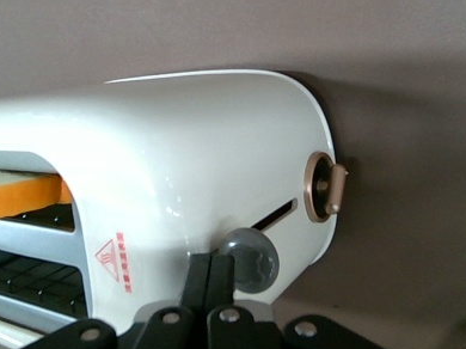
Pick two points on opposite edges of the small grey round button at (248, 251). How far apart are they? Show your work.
Real size ~ 2.3 cm
Edges: (238, 229), (265, 289)
Apparent size = sqrt((265 - 238)**2 + (289 - 229)**2) = 66 px
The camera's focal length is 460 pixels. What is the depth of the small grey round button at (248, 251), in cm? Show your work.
Distance = focal length * real size / apparent size = 460 * 2.3 / 66 = 16.0 cm
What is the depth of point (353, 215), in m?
0.298
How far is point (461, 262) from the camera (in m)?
0.268
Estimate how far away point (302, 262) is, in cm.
26.0
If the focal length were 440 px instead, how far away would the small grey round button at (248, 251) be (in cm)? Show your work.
Distance = focal length * real size / apparent size = 440 * 2.3 / 66 = 15.3 cm
